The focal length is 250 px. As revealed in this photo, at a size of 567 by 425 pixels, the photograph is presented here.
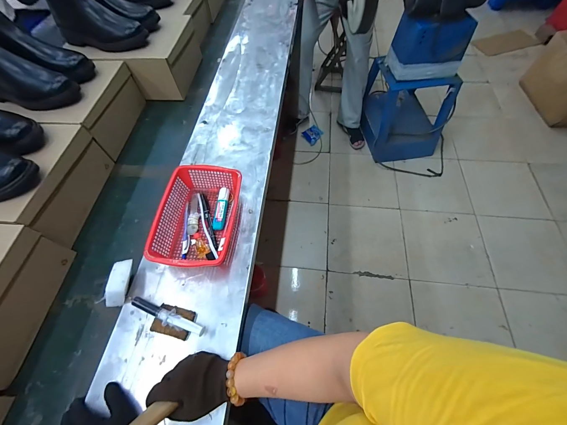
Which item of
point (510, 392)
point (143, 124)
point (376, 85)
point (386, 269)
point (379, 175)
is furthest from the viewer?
point (376, 85)

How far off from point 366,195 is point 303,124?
0.696 m

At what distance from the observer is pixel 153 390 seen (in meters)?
0.370

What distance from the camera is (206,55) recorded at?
94.4cm

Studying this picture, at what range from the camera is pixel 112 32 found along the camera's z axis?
69.7cm

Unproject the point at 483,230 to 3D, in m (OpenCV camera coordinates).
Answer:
(1.098, 0.100, 1.380)

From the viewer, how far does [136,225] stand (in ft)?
1.921

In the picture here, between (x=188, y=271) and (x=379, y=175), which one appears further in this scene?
(x=379, y=175)

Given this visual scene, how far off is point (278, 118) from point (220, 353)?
0.615 metres

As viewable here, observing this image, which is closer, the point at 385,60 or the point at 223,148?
the point at 223,148

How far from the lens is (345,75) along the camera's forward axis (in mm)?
1563

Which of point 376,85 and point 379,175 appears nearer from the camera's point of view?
point 379,175

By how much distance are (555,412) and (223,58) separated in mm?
1031

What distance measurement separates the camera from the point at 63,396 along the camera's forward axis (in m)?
0.423

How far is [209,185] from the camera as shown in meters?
0.603

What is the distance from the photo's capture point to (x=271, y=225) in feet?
4.675

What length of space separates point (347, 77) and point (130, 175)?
136.5 centimetres

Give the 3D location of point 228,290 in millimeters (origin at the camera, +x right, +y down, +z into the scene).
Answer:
(-109, 154, 495)

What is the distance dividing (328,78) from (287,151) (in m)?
0.882

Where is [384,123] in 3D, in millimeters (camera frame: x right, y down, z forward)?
(603, -532, 1500)

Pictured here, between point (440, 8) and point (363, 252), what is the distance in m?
1.126

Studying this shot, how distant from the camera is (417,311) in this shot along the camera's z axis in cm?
118.1

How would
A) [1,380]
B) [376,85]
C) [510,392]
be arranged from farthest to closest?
1. [376,85]
2. [1,380]
3. [510,392]
